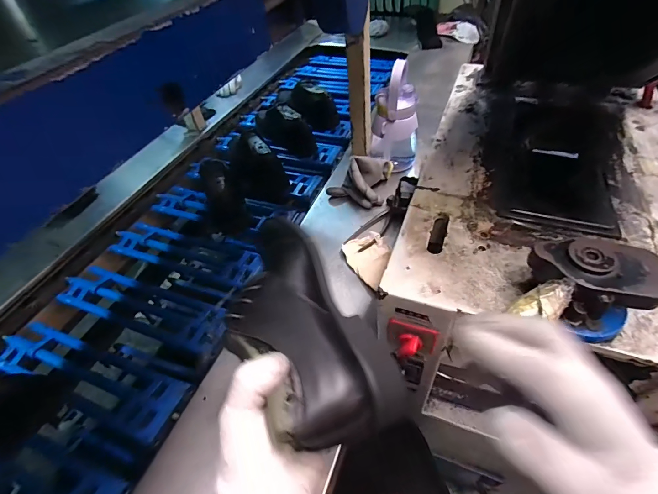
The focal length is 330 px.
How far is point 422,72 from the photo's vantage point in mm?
1265

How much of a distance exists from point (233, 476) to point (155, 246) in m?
0.661

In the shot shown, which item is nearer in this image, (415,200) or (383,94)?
(415,200)

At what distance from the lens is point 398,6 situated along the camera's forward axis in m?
1.765

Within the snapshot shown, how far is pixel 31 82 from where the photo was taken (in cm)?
23.3

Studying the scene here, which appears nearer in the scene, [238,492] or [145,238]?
[238,492]

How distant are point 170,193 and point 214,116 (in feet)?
1.090

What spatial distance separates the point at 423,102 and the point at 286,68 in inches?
27.03

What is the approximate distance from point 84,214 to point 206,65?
0.643 meters

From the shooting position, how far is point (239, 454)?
0.765 feet

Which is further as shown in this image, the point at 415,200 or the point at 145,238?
the point at 145,238

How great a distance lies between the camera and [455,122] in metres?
0.649

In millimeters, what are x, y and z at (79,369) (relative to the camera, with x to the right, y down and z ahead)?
(-435, 214, 594)

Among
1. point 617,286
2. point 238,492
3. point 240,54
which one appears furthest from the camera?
point 240,54

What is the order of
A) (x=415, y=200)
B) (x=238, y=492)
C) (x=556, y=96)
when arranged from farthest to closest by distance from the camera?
(x=556, y=96)
(x=415, y=200)
(x=238, y=492)

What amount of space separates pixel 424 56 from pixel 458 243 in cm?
116.4

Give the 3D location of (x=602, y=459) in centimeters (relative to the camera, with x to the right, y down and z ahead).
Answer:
(15.4, 11.9, 17.6)

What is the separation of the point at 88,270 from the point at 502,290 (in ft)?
2.663

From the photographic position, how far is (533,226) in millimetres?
436

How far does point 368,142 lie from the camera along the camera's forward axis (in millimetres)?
832

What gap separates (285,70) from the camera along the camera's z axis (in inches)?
56.05

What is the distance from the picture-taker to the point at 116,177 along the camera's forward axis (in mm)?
874

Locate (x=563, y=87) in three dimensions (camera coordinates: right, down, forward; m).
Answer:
(0.472, -0.319, 0.657)
